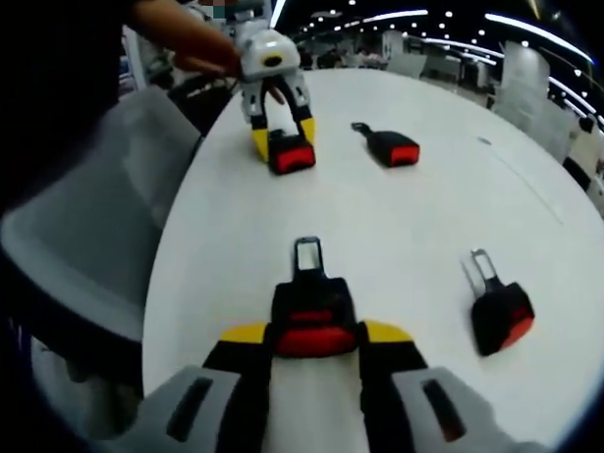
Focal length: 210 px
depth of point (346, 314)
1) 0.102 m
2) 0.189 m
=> 1
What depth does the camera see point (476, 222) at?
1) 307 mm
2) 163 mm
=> 2
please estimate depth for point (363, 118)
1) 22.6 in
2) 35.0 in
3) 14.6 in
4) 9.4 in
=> 3
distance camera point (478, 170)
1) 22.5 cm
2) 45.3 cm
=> 1
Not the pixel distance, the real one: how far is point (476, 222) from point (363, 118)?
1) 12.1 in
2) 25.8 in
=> 1
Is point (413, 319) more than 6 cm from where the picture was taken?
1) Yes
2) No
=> 1
